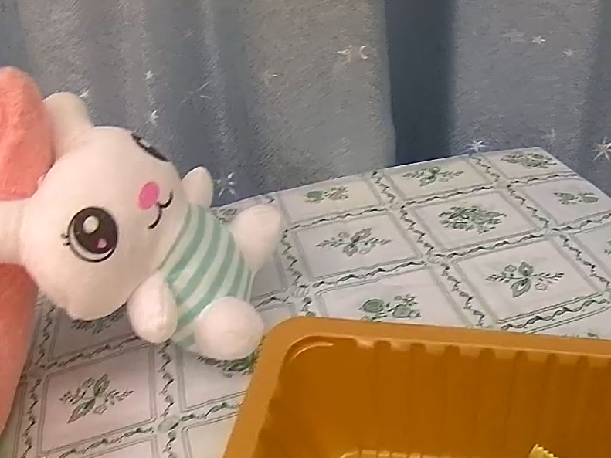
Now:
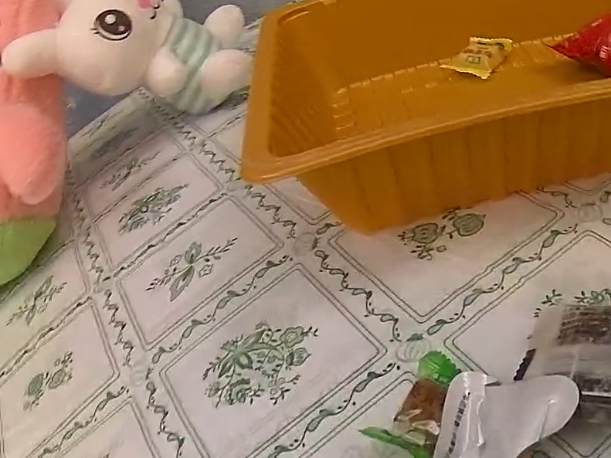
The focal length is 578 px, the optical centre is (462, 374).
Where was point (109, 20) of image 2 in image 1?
[88, 226]
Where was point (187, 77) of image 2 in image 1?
[177, 324]
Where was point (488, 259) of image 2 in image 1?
out of view
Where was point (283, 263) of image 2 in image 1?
out of view
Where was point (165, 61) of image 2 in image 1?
[153, 298]
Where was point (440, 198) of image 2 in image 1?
out of view
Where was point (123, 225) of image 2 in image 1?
out of view
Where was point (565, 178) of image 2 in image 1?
out of view
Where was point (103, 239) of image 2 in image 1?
out of view
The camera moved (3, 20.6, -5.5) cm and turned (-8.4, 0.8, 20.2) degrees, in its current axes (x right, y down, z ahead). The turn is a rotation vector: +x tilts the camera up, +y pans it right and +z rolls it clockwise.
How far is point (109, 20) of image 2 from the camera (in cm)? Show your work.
Match in image 1: (88, 226)
Lens distortion: too large to triangulate
Depth ≈ 28.7 cm
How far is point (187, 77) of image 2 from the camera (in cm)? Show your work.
Match in image 1: (177, 324)
Lens distortion: too large to triangulate
Depth ≈ 34.8 cm
